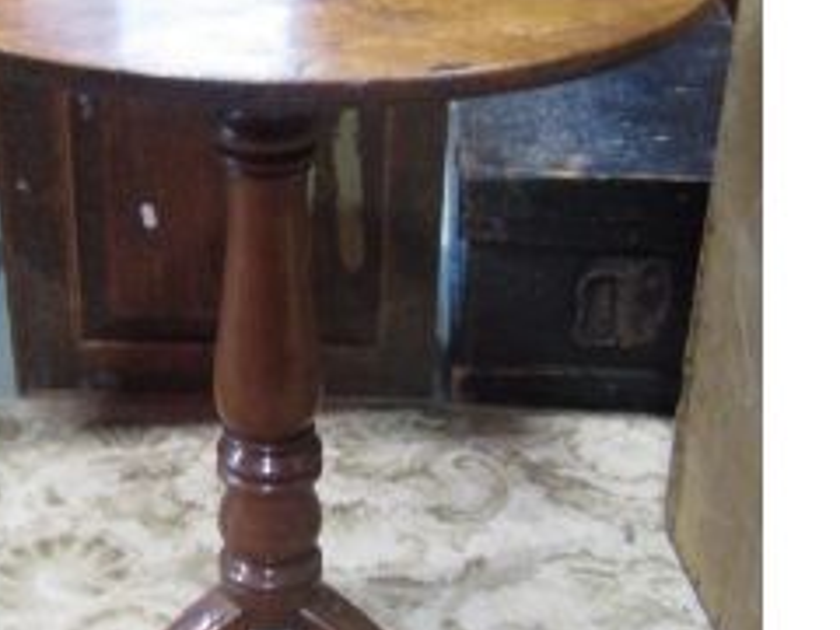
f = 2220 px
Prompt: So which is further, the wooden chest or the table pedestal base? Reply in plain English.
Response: Of the wooden chest and the table pedestal base, the more distant from the viewpoint is the wooden chest.

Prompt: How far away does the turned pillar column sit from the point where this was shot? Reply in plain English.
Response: Seen from the camera, the turned pillar column lies at a depth of 1.45 m.

